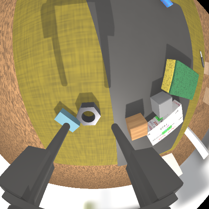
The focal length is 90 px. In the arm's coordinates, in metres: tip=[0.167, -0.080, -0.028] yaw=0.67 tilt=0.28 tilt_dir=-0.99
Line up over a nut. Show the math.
Nut: pixel (88, 119)
Where the gripper would land: (91, 109)
Error right in the picture ~ -0.005 m
Error up in the picture ~ -0.015 m
Picture right, in the arm's axes = (cos(yaw), sin(yaw)) = (cos(0.67), sin(0.67)) = (0.784, 0.621)
Picture up, in the arm's axes = (-sin(yaw), cos(yaw)) = (-0.621, 0.784)
Move = error right * picture right + error up * picture up = -0.005 * (0.784, 0.621) + (-0.015) * (-0.621, 0.784) = (0.005, -0.015) m
New position = tip + move = (0.167, -0.080) + (0.005, -0.015) = (0.172, -0.095) m
Length of the move = sqrt(0.005**2 + (-0.015)**2) = 0.016 m
Already lined up (within 0.02 m)? 0.016 < 0.02, so yes
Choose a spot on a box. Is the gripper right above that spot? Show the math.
Box: pixel (165, 123)
Where the gripper would land: (91, 109)
Error right in the picture ~ 0.169 m
Error up in the picture ~ -0.020 m
Picture right, in the arm's axes = (cos(yaw), sin(yaw)) = (cos(0.67), sin(0.67)) = (0.784, 0.621)
Picture up, in the arm's axes = (-sin(yaw), cos(yaw)) = (-0.621, 0.784)
Move = error right * picture right + error up * picture up = 0.169 * (0.784, 0.621) + (-0.020) * (-0.621, 0.784) = (0.145, 0.089) m
New position = tip + move = (0.167, -0.080) + (0.145, 0.089) = (0.312, 0.009) m
Length of the move = sqrt(0.145**2 + 0.089**2) = 0.170 m
Lined up (within 0.02 m)? 0.170 >= 0.02, so no
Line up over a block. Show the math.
Block: pixel (68, 119)
Where the gripper would land: (91, 109)
Error right in the picture ~ -0.043 m
Error up in the picture ~ -0.013 m
Picture right, in the arm's axes = (cos(yaw), sin(yaw)) = (cos(0.67), sin(0.67)) = (0.784, 0.621)
Picture up, in the arm's axes = (-sin(yaw), cos(yaw)) = (-0.621, 0.784)
Move = error right * picture right + error up * picture up = -0.043 * (0.784, 0.621) + (-0.013) * (-0.621, 0.784) = (-0.026, -0.037) m
New position = tip + move = (0.167, -0.080) + (-0.026, -0.037) = (0.141, -0.117) m
Length of the move = sqrt((-0.026)**2 + (-0.037)**2) = 0.045 m
Already lined up (within 0.02 m)? 0.045 >= 0.02, so no
